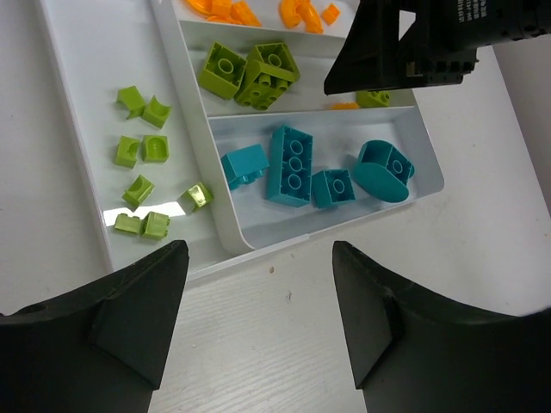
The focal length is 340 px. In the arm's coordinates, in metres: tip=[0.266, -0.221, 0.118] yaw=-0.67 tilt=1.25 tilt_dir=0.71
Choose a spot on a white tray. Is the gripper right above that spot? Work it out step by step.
White tray: at (106, 43)
Spot straight below the gripper: (210, 268)
Gap right in the image ≈ -0.080 m
Gap up in the image ≈ 0.166 m
Image right, in the arm's axes = (cos(yaw), sin(yaw)) = (cos(-0.67), sin(-0.67)) = (0.784, -0.621)
Image up, in the arm's axes = (-sin(yaw), cos(yaw)) = (0.621, 0.784)
Move = gap right × image right + gap up × image up = -0.080 × (0.784, -0.621) + 0.166 × (0.621, 0.784) = (0.040, 0.180) m
Target = tip + move = (0.266, -0.221) + (0.040, 0.180) = (0.306, -0.041) m
Length of the move = √(0.040² + 0.180²) = 0.184 m
Lined up (within 0.02 m)? 0.184 ≥ 0.02, so no
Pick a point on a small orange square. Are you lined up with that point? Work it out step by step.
Small orange square: at (330, 15)
Spot straight below the gripper: (210, 268)
Gap right in the image ≈ 0.129 m
Gap up in the image ≈ 0.295 m
Image right, in the arm's axes = (cos(yaw), sin(yaw)) = (cos(-0.67), sin(-0.67)) = (0.784, -0.621)
Image up, in the arm's axes = (-sin(yaw), cos(yaw)) = (0.621, 0.784)
Move = gap right × image right + gap up × image up = 0.129 × (0.784, -0.621) + 0.295 × (0.621, 0.784) = (0.284, 0.151) m
Target = tip + move = (0.266, -0.221) + (0.284, 0.151) = (0.550, -0.070) m
Length of the move = √(0.284² + 0.151²) = 0.322 m
Lined up (within 0.02 m)? 0.322 ≥ 0.02, so no
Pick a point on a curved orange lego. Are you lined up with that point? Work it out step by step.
Curved orange lego: at (308, 16)
Spot straight below the gripper: (210, 268)
Gap right in the image ≈ 0.099 m
Gap up in the image ≈ 0.278 m
Image right, in the arm's axes = (cos(yaw), sin(yaw)) = (cos(-0.67), sin(-0.67)) = (0.784, -0.621)
Image up, in the arm's axes = (-sin(yaw), cos(yaw)) = (0.621, 0.784)
Move = gap right × image right + gap up × image up = 0.099 × (0.784, -0.621) + 0.278 × (0.621, 0.784) = (0.250, 0.156) m
Target = tip + move = (0.266, -0.221) + (0.250, 0.156) = (0.516, -0.065) m
Length of the move = √(0.250² + 0.156²) = 0.295 m
Lined up (within 0.02 m)? 0.295 ≥ 0.02, so no
